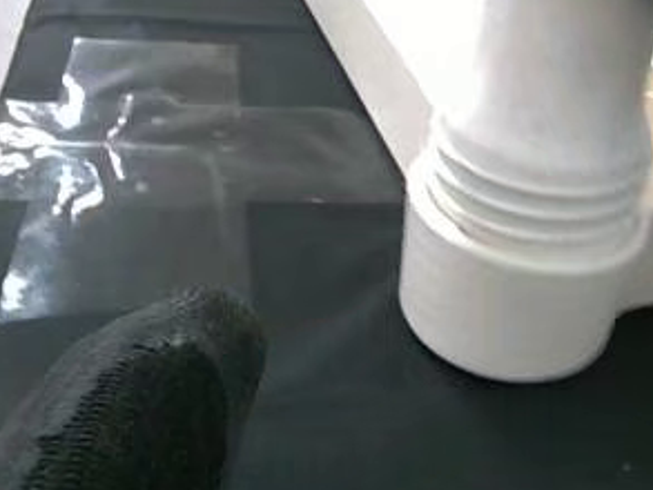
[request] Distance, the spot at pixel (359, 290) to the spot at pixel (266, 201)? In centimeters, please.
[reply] About 5.0 cm apart.
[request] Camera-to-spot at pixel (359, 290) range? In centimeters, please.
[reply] I'd estimate 25.2 cm.
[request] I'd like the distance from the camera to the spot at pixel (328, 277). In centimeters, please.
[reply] I'd estimate 25.7 cm.
